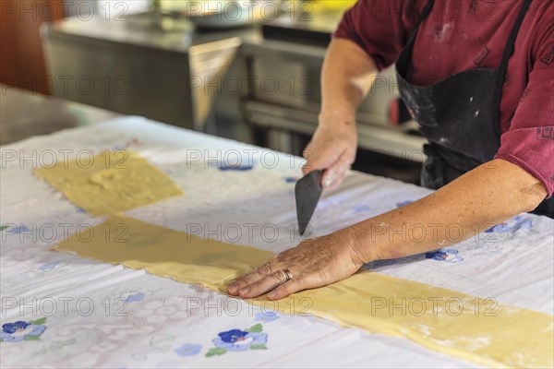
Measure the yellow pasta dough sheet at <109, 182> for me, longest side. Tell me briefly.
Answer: Tip to tip, the yellow pasta dough sheet at <109, 182> measures about 0.25 meters.
